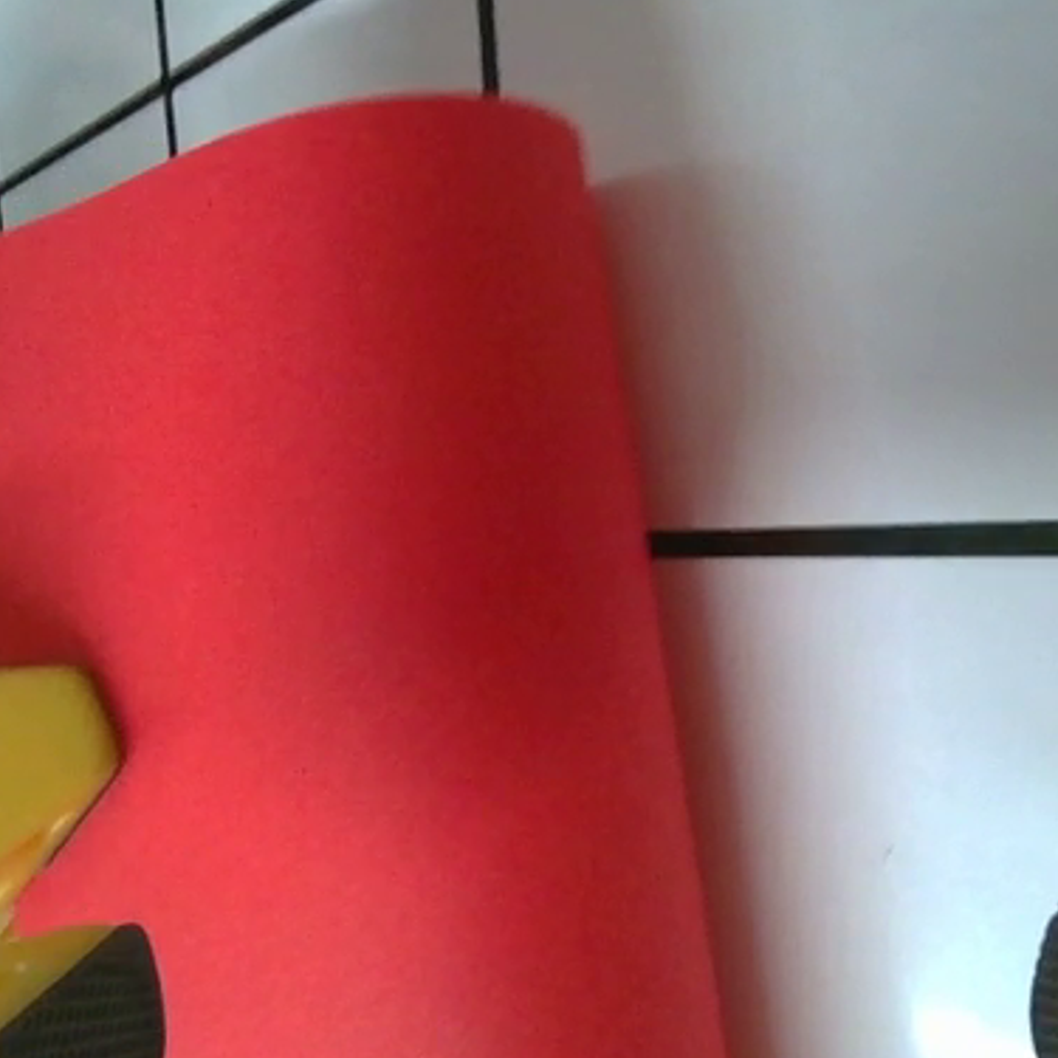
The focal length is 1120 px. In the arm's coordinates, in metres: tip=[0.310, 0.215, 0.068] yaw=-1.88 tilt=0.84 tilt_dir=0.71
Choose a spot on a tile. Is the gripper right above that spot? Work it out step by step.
Tile: pixel (940, 751)
Going straight down, the gripper lands at: (921, 823)
Gap right in the picture ≈ 0.002 m
Gap up in the picture ≈ 0.009 m
Picture right, in the arm's axes = (cos(yaw), sin(yaw)) = (cos(-1.88), sin(-1.88)) = (-0.304, -0.953)
Picture up, in the arm's axes = (-sin(yaw), cos(yaw)) = (0.953, -0.304)
Move = gap right × picture right + gap up × picture up = 0.002 × (-0.304, -0.953) + 0.009 × (0.953, -0.304) = (0.008, -0.005) m
New position = tip + move = (0.310, 0.215) + (0.008, -0.005) = (0.318, 0.210) m
Length of the move = √(0.008² + (-0.005)²) = 0.009 m
Lined up (within 0.02 m)? 0.009 < 0.02, so yes
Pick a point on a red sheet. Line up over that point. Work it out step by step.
Red sheet: pixel (294, 447)
Going straight down, the gripper lands at: (921, 823)
Gap right in the picture ≈ -0.055 m
Gap up in the picture ≈ 0.047 m
Picture right, in the arm's axes = (cos(yaw), sin(yaw)) = (cos(-1.88), sin(-1.88)) = (-0.304, -0.953)
Picture up, in the arm's axes = (-sin(yaw), cos(yaw)) = (0.953, -0.304)
Move = gap right × picture right + gap up × picture up = -0.055 × (-0.304, -0.953) + 0.047 × (0.953, -0.304) = (0.062, 0.038) m
New position = tip + move = (0.310, 0.215) + (0.062, 0.038) = (0.372, 0.253) m
Length of the move = √(0.062² + 0.038²) = 0.073 m
Lined up before moving (within 0.02 m)? 0.073 ≥ 0.02, so no
